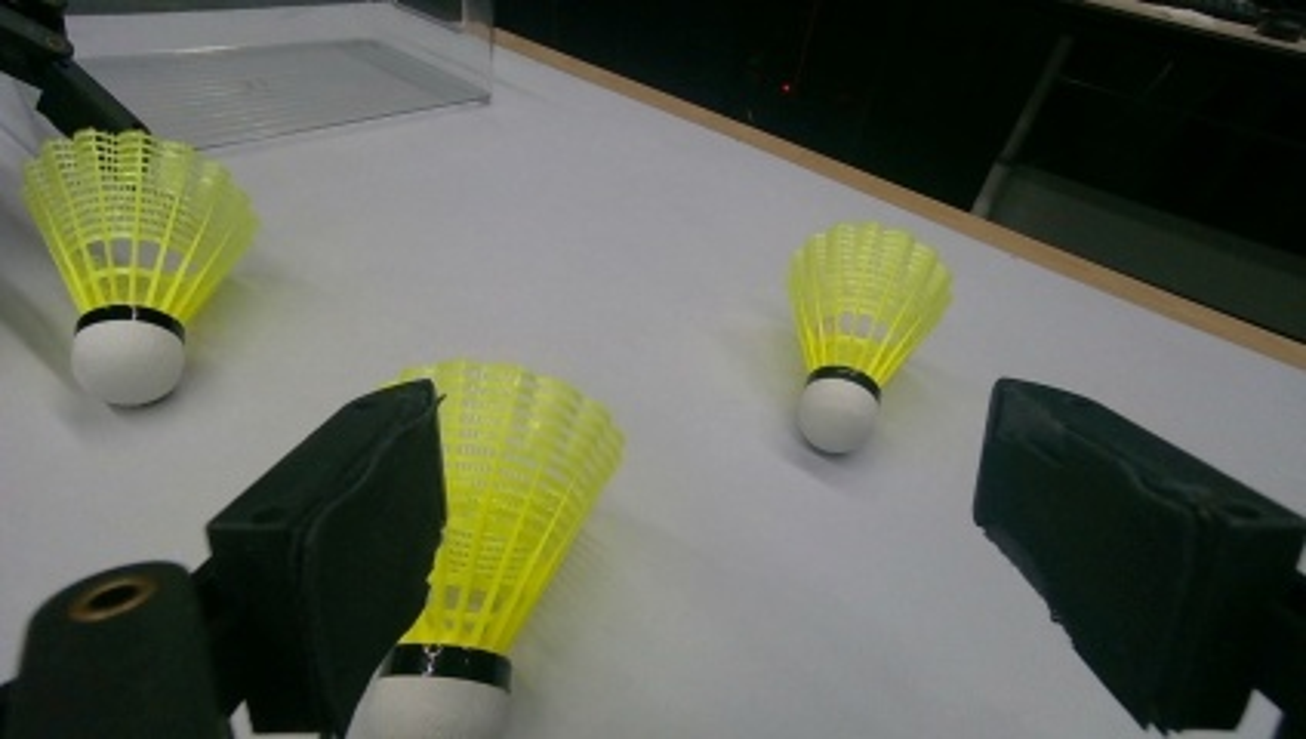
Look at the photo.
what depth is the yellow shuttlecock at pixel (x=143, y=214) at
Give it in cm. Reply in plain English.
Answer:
The yellow shuttlecock at pixel (x=143, y=214) has a depth from the camera of 21 centimetres.
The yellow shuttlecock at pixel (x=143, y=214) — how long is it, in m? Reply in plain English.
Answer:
The true length of the yellow shuttlecock at pixel (x=143, y=214), not its pixel size, is 0.08 metres.
